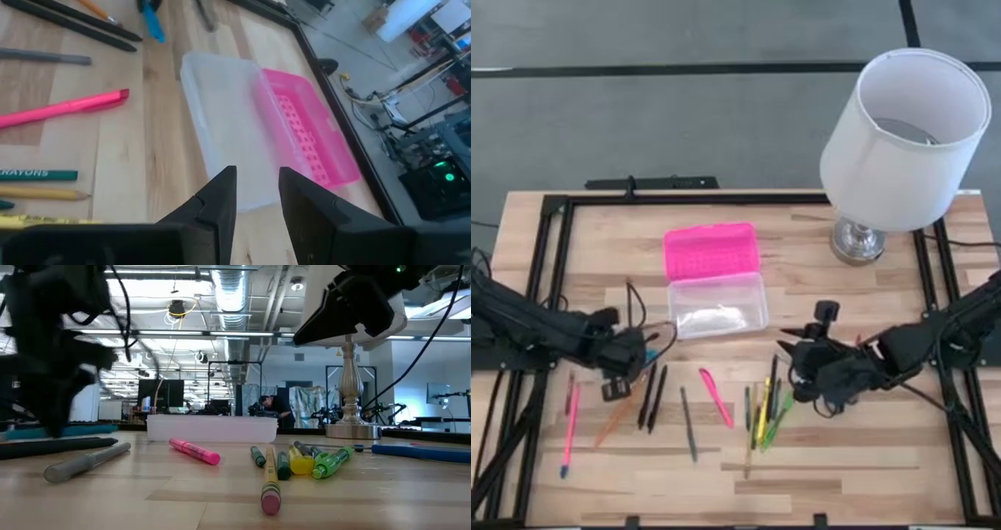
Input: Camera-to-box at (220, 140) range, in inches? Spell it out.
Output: Twelve inches
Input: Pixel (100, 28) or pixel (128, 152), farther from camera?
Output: Pixel (100, 28)
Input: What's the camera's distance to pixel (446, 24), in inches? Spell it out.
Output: One hundred sixty-six inches
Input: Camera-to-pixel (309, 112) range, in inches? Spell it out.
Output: Eighteen inches
